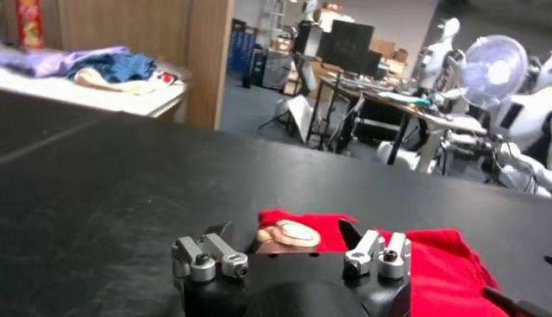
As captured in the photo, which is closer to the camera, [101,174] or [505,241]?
[101,174]

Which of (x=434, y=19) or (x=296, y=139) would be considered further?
(x=434, y=19)

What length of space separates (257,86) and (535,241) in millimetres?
5821

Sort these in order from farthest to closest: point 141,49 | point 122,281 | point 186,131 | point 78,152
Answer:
point 141,49, point 186,131, point 78,152, point 122,281

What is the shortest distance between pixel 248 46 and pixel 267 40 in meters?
0.49

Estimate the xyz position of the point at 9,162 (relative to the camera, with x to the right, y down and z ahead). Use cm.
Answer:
(-31.7, -0.1, 33.5)

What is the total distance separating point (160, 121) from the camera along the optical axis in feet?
1.91

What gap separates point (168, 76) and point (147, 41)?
17.47 inches

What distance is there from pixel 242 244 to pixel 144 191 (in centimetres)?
14.1

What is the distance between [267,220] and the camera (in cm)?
30.8

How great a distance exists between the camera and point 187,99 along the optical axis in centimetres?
110.4

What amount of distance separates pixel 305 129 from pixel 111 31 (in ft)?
7.63

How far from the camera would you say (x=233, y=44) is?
22.479 ft

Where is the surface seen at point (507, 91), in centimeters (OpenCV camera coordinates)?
(118.0, -36.2, 143.4)

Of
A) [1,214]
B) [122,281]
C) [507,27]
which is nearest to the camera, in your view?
[122,281]

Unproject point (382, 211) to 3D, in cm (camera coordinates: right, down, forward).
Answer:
(15.9, 7.3, 42.4)

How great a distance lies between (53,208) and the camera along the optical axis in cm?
28.1

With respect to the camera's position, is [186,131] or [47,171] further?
[186,131]

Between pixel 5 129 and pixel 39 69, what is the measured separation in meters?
0.36

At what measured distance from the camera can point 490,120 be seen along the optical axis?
183.7 centimetres

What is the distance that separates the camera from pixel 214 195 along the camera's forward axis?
366mm

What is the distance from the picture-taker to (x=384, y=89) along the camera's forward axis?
2.76 m

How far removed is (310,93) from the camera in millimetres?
4118
